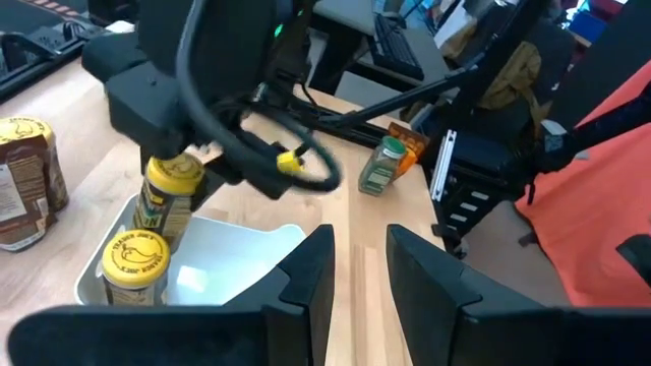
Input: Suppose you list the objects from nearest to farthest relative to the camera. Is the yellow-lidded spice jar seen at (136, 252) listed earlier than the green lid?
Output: yes
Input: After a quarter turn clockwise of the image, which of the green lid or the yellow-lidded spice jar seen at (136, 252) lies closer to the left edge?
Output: the yellow-lidded spice jar
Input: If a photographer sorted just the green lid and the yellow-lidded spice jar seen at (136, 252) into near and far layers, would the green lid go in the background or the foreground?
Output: the background
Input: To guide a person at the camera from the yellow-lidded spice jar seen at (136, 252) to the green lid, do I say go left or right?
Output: right
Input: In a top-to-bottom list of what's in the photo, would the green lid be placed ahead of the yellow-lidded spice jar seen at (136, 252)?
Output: yes
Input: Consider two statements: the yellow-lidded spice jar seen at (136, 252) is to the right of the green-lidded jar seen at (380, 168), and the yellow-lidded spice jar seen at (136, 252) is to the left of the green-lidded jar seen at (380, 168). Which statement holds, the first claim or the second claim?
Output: the second claim
